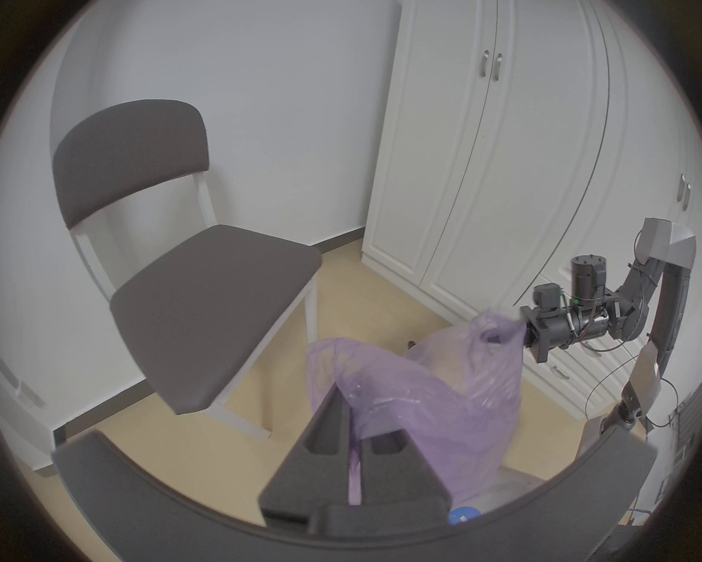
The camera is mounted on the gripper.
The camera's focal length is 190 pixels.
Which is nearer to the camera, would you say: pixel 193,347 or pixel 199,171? pixel 193,347
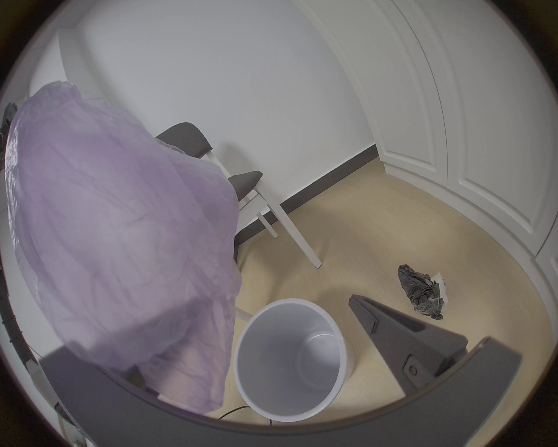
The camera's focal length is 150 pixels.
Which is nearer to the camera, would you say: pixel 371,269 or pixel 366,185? pixel 371,269
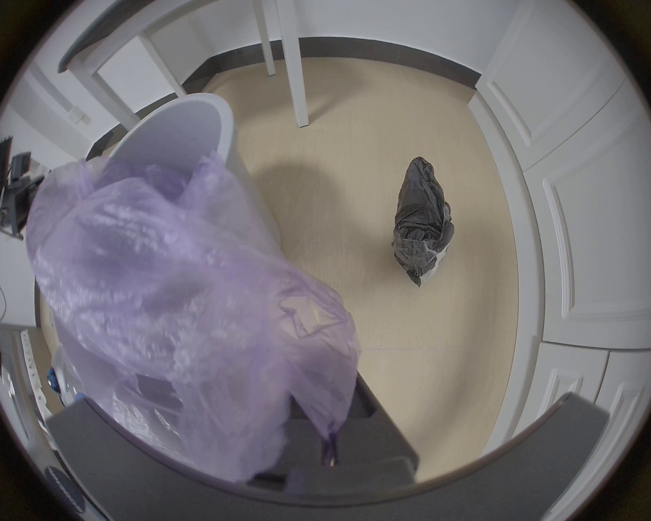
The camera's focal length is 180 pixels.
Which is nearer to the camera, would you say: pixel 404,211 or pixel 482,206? pixel 404,211
